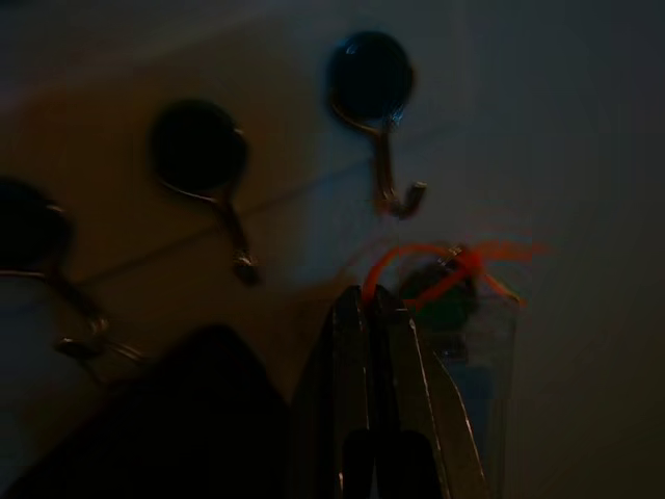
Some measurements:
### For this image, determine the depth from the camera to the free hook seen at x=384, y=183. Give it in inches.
5 in.

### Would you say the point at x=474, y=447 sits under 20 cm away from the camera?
Yes.

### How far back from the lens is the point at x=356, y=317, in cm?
9 cm.

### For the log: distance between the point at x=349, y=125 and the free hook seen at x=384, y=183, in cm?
2 cm.

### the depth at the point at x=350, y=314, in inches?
3 in.

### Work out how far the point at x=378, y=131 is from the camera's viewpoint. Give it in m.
0.11 m.

